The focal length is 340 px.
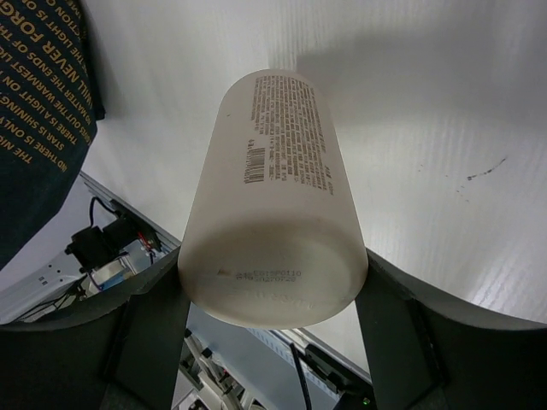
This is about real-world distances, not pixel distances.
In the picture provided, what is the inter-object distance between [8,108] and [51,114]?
0.042m

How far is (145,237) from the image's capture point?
0.748m

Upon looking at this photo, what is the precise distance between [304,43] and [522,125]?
5.12 inches

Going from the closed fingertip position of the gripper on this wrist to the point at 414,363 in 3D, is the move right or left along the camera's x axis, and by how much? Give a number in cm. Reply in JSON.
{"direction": "right", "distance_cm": 3.5}

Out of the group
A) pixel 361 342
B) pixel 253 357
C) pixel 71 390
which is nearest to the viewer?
pixel 71 390

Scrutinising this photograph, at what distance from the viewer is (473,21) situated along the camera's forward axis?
0.146m

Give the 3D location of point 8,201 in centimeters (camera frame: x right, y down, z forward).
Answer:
(-30.5, -0.9, 37.5)

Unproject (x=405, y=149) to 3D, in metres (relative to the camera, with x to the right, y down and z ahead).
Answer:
(0.078, -0.036, 0.203)

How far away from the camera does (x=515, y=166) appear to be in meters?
0.166

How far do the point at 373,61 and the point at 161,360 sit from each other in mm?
179

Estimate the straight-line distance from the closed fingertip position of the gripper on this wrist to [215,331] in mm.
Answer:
741

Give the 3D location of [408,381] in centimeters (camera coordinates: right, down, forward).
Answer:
(3.4, 4.4, 8.5)

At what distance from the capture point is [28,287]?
0.610m

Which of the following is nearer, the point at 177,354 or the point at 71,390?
the point at 71,390

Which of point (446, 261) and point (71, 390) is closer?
point (71, 390)

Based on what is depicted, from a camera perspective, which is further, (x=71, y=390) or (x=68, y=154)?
(x=68, y=154)

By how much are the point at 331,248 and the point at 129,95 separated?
41.5 centimetres

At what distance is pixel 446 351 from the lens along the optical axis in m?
0.065

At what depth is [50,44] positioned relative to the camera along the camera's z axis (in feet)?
1.178

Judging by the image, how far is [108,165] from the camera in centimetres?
67.4

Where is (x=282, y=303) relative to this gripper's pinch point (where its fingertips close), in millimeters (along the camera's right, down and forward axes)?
(4, 13, -36)

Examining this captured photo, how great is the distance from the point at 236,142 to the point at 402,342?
0.089 meters

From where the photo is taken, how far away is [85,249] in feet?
2.219

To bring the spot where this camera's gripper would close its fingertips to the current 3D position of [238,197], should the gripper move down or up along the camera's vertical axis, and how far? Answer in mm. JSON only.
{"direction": "up", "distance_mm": 23}

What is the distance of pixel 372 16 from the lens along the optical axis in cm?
17.4

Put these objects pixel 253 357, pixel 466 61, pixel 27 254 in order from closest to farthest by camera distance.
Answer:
pixel 466 61 < pixel 253 357 < pixel 27 254

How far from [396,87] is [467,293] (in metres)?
0.148
